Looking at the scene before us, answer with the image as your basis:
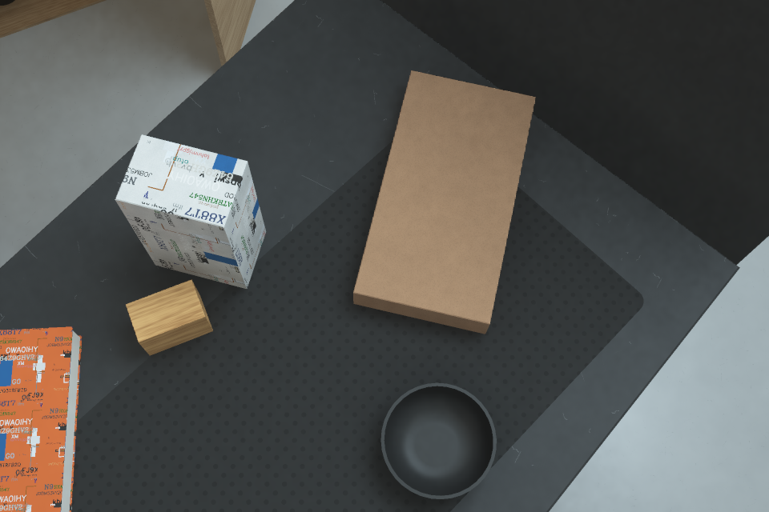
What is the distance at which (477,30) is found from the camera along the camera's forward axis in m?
1.125

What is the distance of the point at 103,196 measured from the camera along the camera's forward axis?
0.937 meters

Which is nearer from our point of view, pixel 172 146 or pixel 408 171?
pixel 172 146

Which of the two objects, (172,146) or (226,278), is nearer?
(172,146)

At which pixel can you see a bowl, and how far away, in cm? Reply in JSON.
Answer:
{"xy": [438, 441], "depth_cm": 85.3}

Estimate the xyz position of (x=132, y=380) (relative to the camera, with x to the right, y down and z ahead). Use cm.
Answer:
(-23.7, 11.7, 87.1)

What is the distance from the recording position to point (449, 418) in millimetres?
860

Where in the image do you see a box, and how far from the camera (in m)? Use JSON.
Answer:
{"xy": [445, 202], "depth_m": 0.904}

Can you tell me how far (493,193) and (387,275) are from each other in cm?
13.6

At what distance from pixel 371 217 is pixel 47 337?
0.329 metres

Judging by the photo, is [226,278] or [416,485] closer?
[416,485]

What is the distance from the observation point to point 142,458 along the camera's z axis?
846 millimetres

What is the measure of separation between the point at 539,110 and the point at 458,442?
49.0cm

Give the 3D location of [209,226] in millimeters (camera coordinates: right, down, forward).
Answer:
(-144, -25, 762)

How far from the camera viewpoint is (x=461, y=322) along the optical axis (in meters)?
0.877

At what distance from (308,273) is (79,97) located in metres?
1.320

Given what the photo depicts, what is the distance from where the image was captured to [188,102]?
0.977 metres

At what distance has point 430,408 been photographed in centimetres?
86.0

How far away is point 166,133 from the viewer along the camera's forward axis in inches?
37.94
